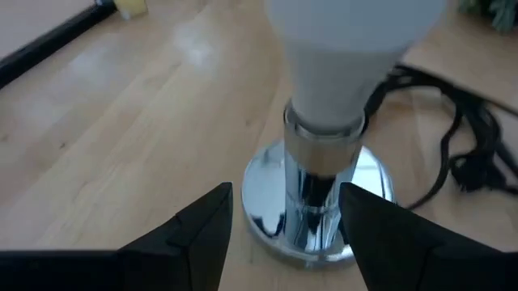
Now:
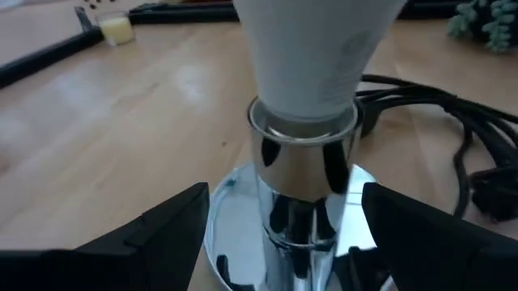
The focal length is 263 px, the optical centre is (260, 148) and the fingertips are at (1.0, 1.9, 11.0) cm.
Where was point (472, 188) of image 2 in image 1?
[450, 167]
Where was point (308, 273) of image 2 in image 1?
[319, 230]
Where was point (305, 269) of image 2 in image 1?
[319, 226]
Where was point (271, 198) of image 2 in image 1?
[297, 173]
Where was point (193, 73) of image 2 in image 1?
[211, 49]
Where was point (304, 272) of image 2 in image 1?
[318, 229]
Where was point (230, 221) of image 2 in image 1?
[260, 187]
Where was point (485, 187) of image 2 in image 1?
[460, 167]
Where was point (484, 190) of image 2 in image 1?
[459, 169]
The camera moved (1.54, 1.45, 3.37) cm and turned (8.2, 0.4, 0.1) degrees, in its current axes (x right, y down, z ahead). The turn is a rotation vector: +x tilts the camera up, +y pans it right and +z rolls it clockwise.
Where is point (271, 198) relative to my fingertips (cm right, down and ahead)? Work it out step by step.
Same point in image 1: (297, 173)
Lens distortion: small
With the camera's turn undone = (297, 173) rotated by (-8.2, -0.4, -0.1) degrees = (296, 212)
Disparity in x = 296 - 271 = 25 px
Pixels from centre = 296 - 260 = 36 px
Depth = (focal length × move right - pixels from centre × move ahead) / disparity = (263 × 1.54 - 36 × 3.37) / 25 = (405.02 - 121.32) / 25 = 283.7 / 25 = 11.3 cm
Right of the camera = (x - centre x) × depth / focal length = (271 - 260) × 11.3 / 263 = 0.5 cm
Down from the camera = (y - centre y) × depth / focal length = (198 - 148) × 11.3 / 263 = 2.1 cm
From the fingertips = (right, down, depth) - fingertips = (0.5, 2.1, 11.3) - (1.0, 1.9, 11.0) = (-0.5, 0.2, 0.3) cm
Is that point where the fingertips would close? yes
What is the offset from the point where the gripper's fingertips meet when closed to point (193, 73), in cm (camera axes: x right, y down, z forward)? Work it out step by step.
Same point in image 1: (211, 49)
Lens distortion: small
With the camera's turn undone = (211, 49) rotated by (-8.2, -0.4, -0.1) degrees = (211, 90)
Disparity in x = 211 - 193 = 18 px
Pixels from centre = 211 - 260 = -49 px
Depth = (focal length × move right - pixels from centre × move ahead) / disparity = (263 × 1.54 - (-49) × 3.37) / 18 = (405.02 - (-165.13)) / 18 = 570.15 / 18 = 31.7 cm
Right of the camera = (x - centre x) × depth / focal length = (193 - 260) × 31.7 / 263 = -8.1 cm
Down from the camera = (y - centre y) × depth / focal length = (73 - 148) × 31.7 / 263 = -9.0 cm
From the fingertips = (right, down, depth) - fingertips = (-8.1, -9.0, 31.7) - (1.0, 1.9, 11.0) = (-9.1, -10.9, 20.7) cm
Is that point where the fingertips would close? no
